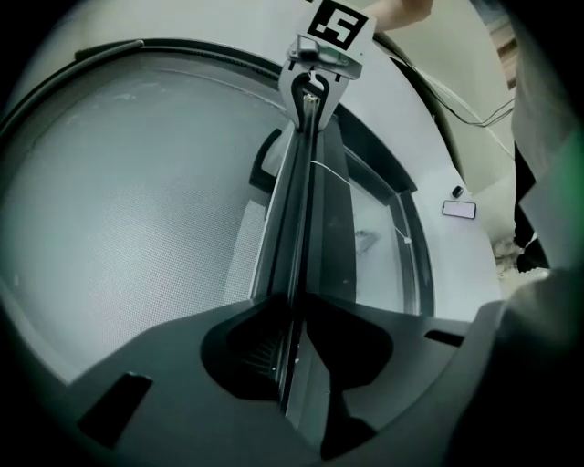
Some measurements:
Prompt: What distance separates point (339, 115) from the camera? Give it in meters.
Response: about 0.393 m

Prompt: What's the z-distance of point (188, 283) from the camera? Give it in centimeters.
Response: about 13.2 cm

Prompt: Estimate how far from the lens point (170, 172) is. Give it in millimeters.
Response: about 153 mm

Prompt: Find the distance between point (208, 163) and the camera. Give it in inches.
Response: about 7.4 in

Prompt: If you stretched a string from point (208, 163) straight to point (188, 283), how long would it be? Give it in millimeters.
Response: about 179 mm

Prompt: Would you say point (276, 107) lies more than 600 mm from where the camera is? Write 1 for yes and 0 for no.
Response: 0

